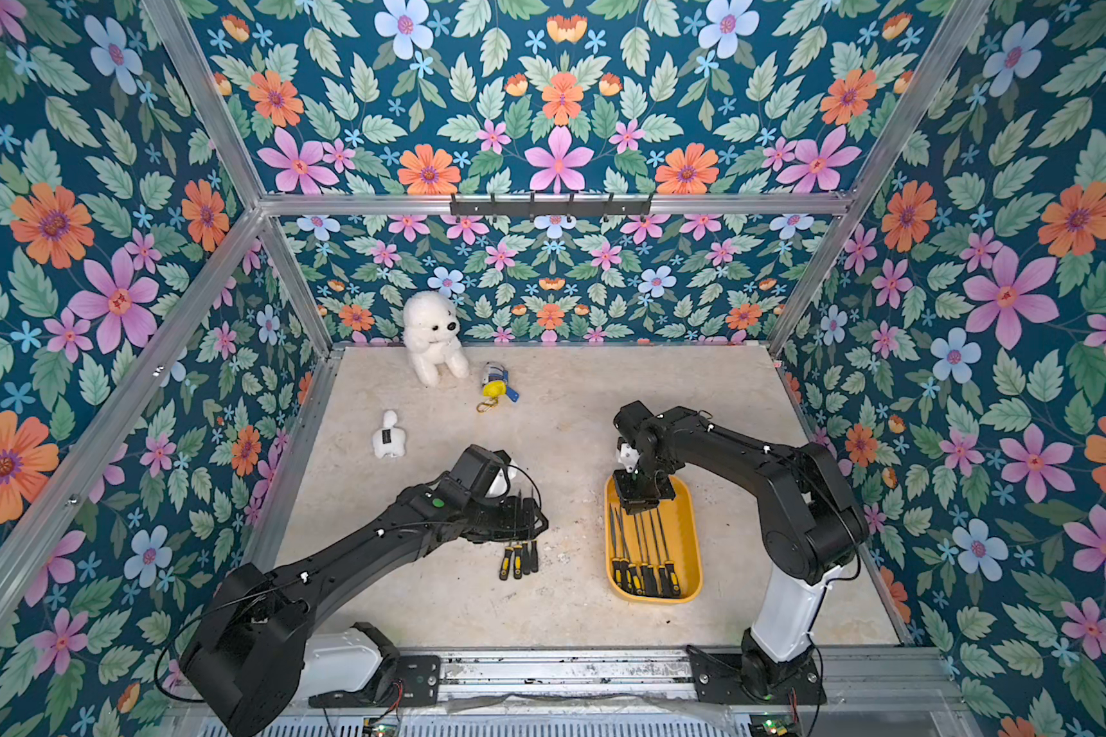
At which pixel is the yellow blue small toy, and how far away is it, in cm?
(493, 380), 109.9 cm
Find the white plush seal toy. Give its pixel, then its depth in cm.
(431, 325), 103.2 cm
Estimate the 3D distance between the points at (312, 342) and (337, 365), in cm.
9.6
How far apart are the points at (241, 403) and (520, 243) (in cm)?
66.9
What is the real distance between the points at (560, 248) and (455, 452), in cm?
51.0
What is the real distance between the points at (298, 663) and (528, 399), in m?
0.757
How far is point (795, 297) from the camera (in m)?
1.128
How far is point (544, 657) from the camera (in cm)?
77.8
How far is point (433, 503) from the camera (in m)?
0.611
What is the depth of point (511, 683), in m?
0.765
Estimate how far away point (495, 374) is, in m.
1.103
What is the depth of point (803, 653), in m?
0.645
